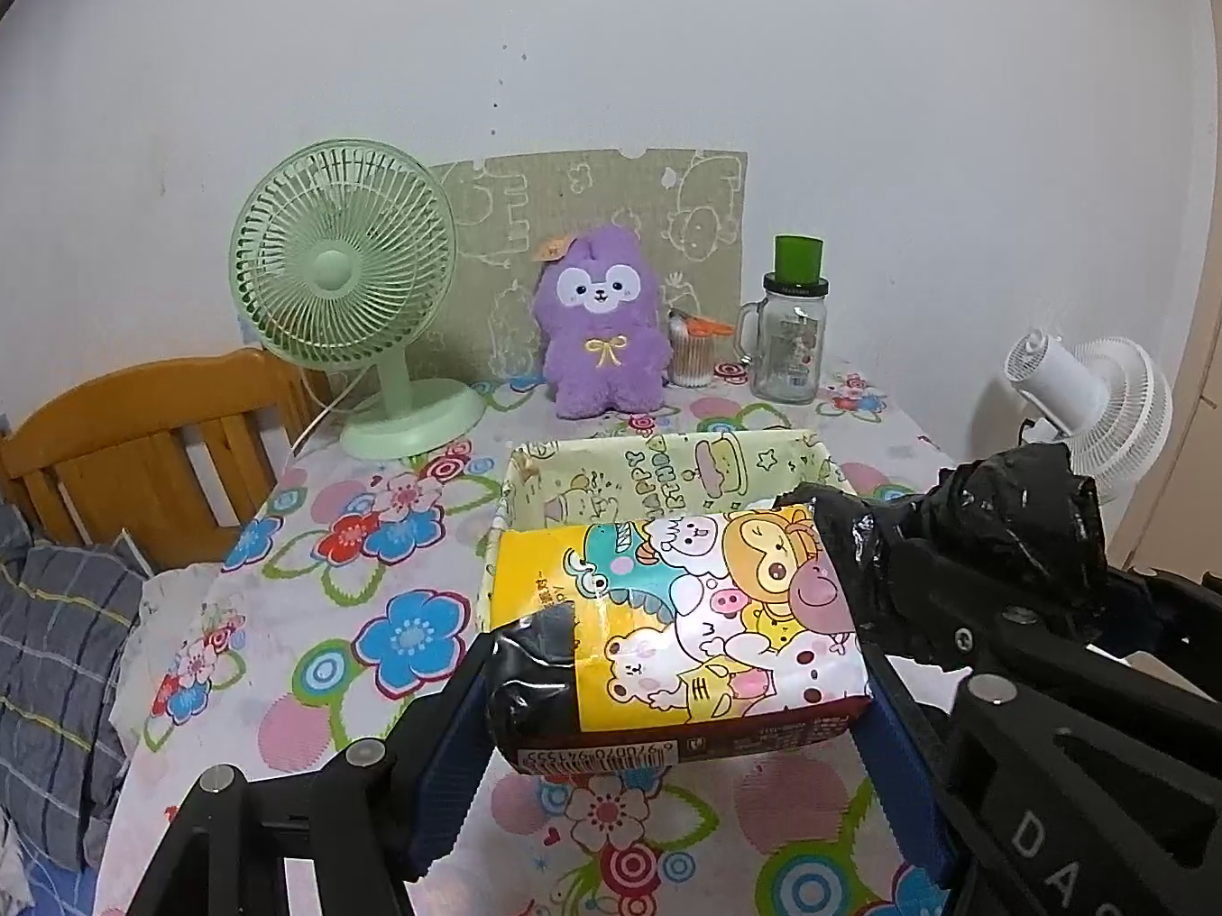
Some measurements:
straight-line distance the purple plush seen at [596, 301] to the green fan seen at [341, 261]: 27cm
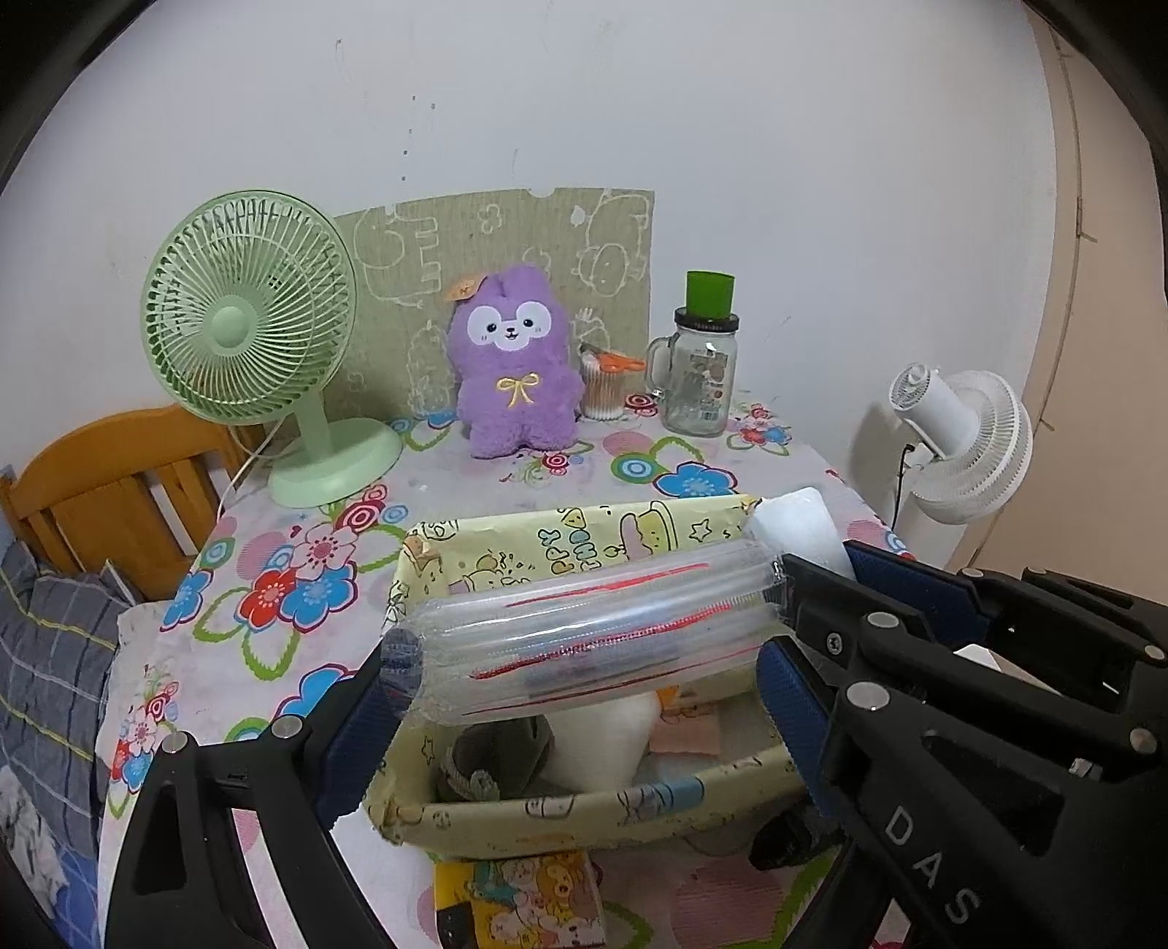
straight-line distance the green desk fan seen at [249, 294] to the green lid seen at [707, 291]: 43cm
